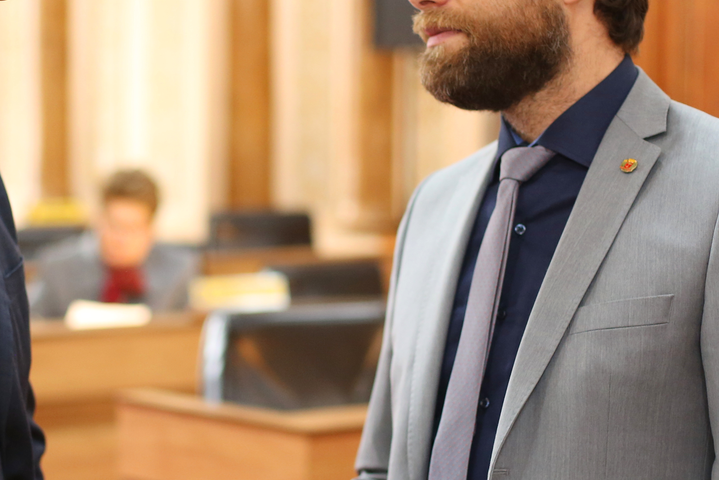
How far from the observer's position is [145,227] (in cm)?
478

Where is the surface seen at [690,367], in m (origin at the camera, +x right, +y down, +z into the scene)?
(0.30, 0.12, 1.39)

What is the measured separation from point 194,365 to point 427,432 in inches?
102

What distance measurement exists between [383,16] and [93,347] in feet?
14.0

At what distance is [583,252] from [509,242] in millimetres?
111

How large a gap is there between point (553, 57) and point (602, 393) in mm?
335

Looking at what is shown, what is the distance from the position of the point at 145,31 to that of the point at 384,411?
6.93 meters

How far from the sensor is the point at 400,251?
1735mm

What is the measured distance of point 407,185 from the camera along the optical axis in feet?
27.1

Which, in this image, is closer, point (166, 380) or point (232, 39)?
point (166, 380)

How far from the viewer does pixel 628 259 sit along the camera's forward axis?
140cm

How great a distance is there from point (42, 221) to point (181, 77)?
54.4 inches

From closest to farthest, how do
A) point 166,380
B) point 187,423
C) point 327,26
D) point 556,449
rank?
point 556,449, point 187,423, point 166,380, point 327,26

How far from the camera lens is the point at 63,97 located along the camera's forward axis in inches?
354

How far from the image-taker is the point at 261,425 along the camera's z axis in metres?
2.81

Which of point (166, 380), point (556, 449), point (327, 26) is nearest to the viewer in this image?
point (556, 449)

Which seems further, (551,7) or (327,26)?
(327,26)

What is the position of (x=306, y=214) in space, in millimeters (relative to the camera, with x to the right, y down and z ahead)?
(-268, -129, 7524)

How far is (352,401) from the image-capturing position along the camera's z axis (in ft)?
12.0

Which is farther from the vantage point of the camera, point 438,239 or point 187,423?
point 187,423

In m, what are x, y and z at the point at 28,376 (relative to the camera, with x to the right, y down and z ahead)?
(-0.36, 0.15, 1.62)

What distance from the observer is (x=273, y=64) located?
334 inches

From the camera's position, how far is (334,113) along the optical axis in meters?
8.41
